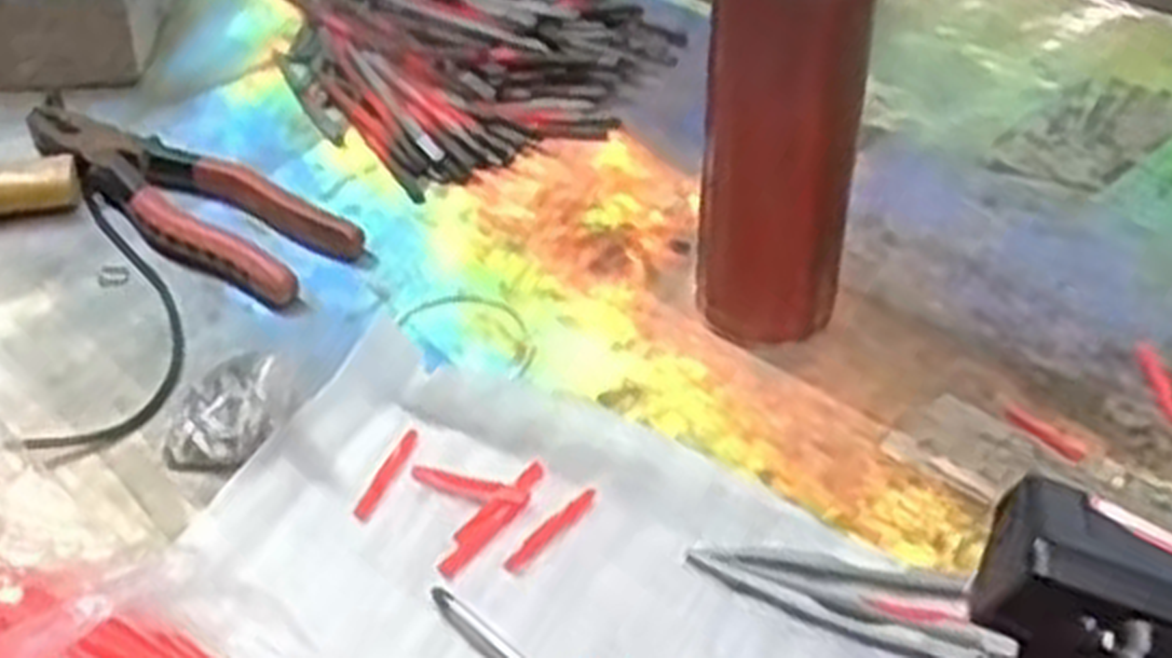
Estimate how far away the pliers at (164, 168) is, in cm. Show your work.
Opposite edges: (35, 107), (356, 262)
True size across the view ≈ 16.8 cm
Size in the image = sqrt((356 - 35)^2 + (262 - 107)^2) = 356 px
Focal length ≈ 1450 px
Distance from the camera = focal length * true size / size in the image = 1450 * 16.8 / 356 = 68.4 cm
